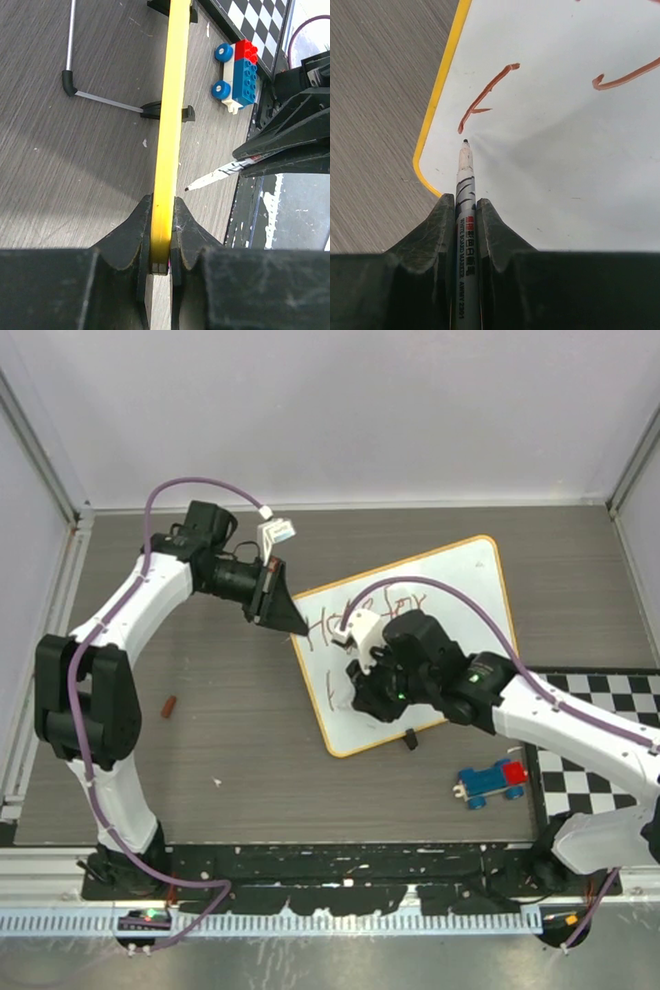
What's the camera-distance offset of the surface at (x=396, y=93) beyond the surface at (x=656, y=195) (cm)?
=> 12.1 cm.
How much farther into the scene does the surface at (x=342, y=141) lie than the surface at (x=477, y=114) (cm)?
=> 9.7 cm.
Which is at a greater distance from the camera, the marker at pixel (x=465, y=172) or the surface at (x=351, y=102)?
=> The surface at (x=351, y=102).
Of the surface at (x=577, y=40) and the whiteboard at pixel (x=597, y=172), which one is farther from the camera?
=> The whiteboard at pixel (x=597, y=172).
